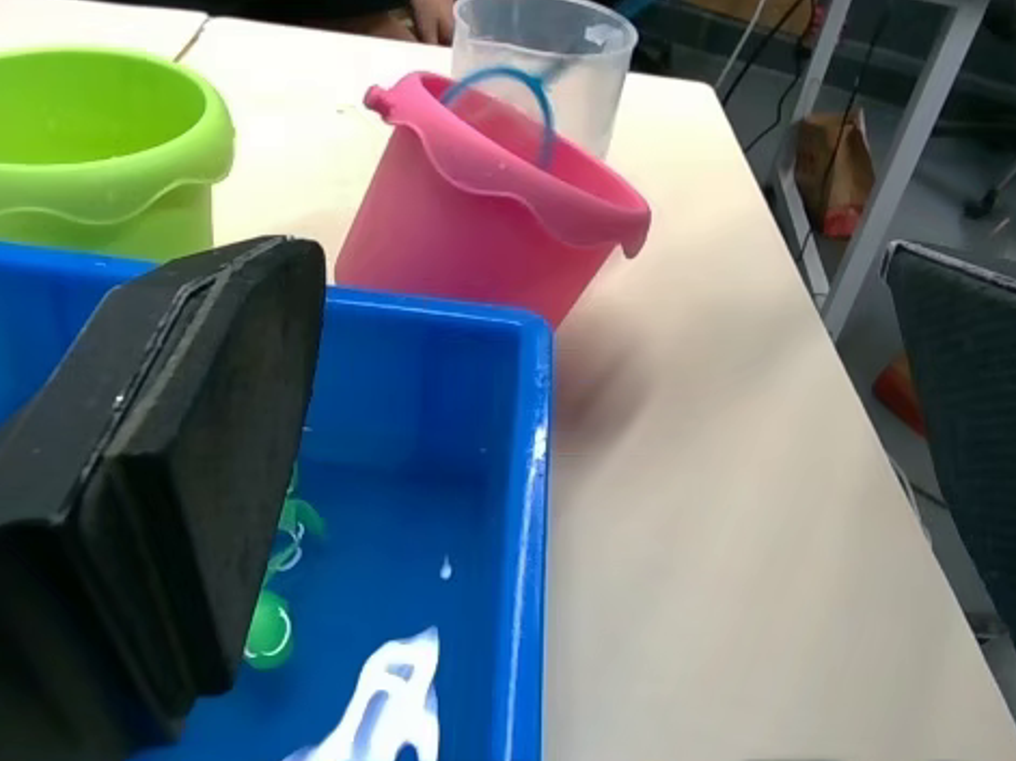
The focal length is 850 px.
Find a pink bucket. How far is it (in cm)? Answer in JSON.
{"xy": [462, 218], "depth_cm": 30.5}
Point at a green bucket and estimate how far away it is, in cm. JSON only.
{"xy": [98, 175], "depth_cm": 27.4}
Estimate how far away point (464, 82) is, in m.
0.352
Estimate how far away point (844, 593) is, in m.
0.305
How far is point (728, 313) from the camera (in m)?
0.437
